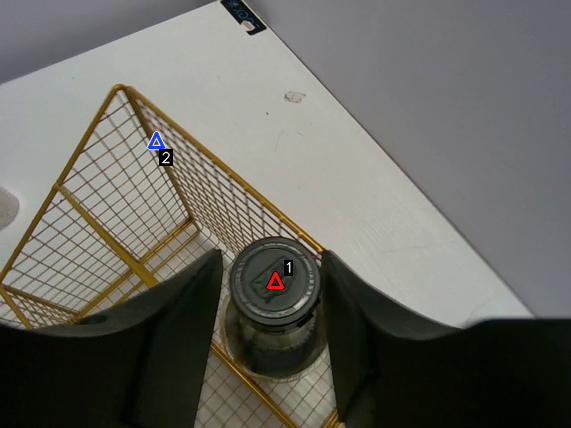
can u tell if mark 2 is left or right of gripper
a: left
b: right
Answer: a
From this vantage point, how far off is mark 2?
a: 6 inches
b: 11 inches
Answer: b
